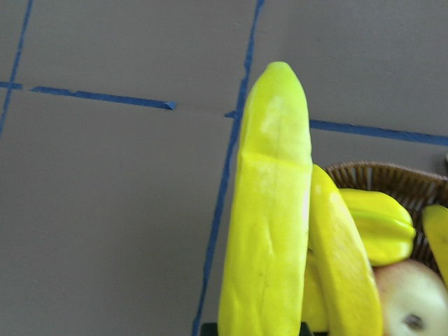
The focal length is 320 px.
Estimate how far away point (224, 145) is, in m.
0.411
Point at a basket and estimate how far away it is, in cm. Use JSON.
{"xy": [417, 189], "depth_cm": 30.9}
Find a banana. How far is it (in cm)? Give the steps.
Location: (262, 287)
Edge pixels: (234, 197), (308, 204)
Apparent span = √((308 - 234)² + (204 - 197)²) = 74 px
Actual span ≈ 2.9 cm
Depth = focal length · actual span / apparent span = 320 · 2.9 / 74 = 12.5 cm
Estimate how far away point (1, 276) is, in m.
0.503
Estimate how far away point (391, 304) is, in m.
0.261
